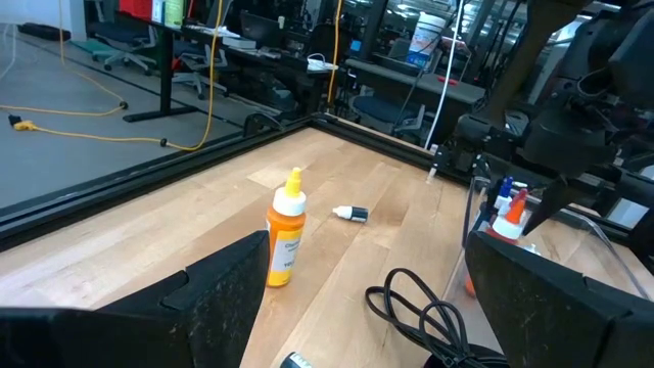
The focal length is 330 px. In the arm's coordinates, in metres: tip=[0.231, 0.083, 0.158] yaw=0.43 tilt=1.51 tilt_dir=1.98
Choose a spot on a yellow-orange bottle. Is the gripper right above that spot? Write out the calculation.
Yellow-orange bottle: at (284, 216)
Where the gripper would land: below the picture
Gap right in the picture: about -0.026 m
Gap up in the picture: about 0.164 m
Picture right, in the arm's axes = (cos(yaw), sin(yaw)) = (cos(0.43), sin(0.43)) = (0.909, 0.417)
Picture up, in the arm's axes = (-sin(yaw), cos(yaw)) = (-0.417, 0.909)
Move = gap right * picture right + gap up * picture up = -0.026 * (0.909, 0.417) + 0.164 * (-0.417, 0.909) = (-0.092, 0.138) m
New position = tip + move = (0.231, 0.083) + (-0.092, 0.138) = (0.139, 0.221) m
Distance to move = sqrt((-0.092)^2 + 0.138^2) = 0.166 m
Lined up (within 0.02 m)? 0.166 >= 0.02, so no
